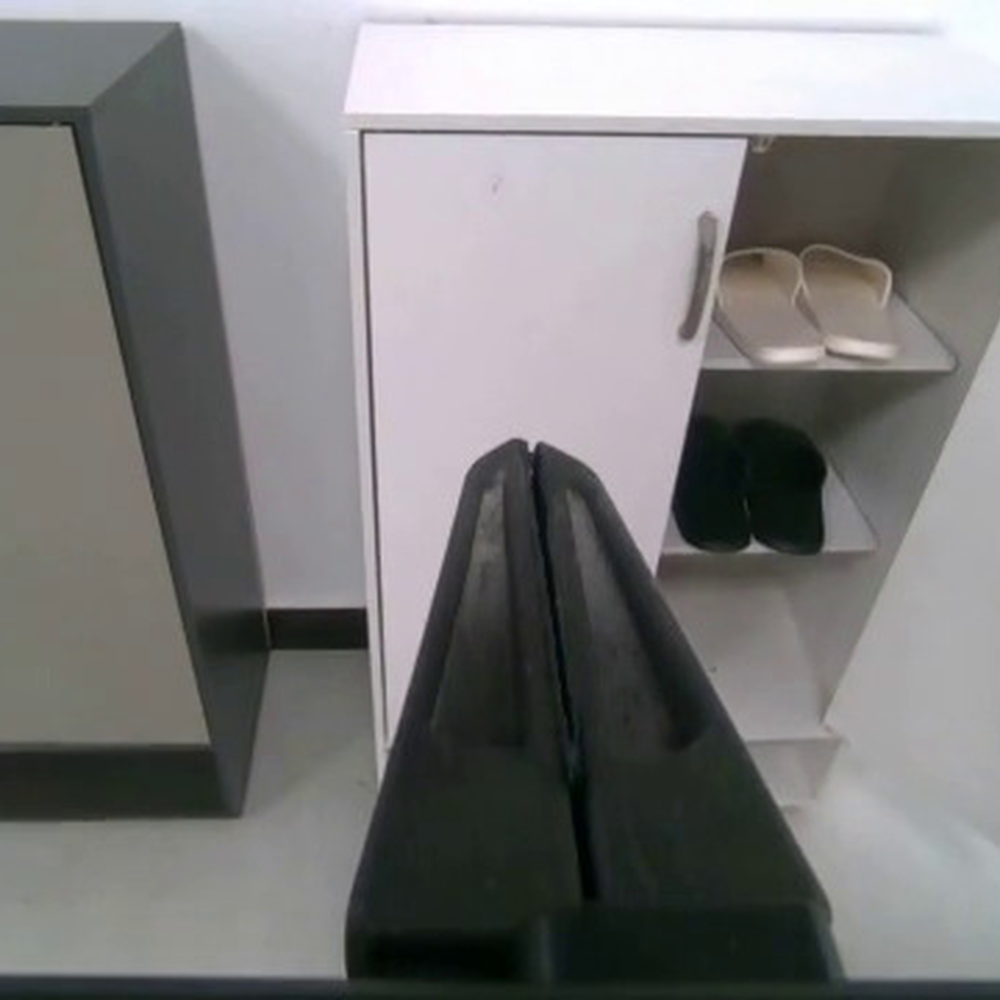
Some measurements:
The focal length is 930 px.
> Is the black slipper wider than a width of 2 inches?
yes
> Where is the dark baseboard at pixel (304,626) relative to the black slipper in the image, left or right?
left
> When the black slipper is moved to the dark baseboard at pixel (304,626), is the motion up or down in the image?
down
